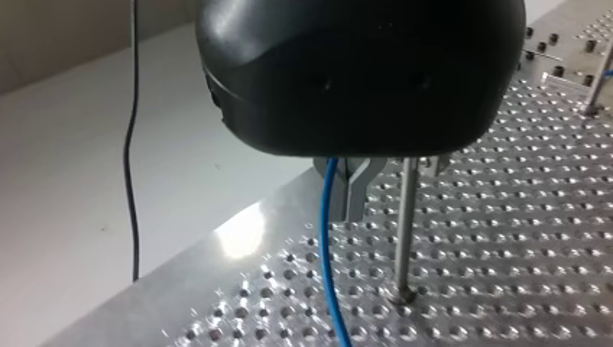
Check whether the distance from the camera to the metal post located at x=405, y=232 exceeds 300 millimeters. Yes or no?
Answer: no
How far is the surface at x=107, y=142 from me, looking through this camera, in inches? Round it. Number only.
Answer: 68
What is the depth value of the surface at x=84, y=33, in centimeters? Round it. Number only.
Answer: 221
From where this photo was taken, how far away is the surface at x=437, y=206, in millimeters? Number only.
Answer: 330
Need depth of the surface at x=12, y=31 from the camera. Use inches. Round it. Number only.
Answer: 77
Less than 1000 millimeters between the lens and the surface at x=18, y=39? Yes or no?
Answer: no
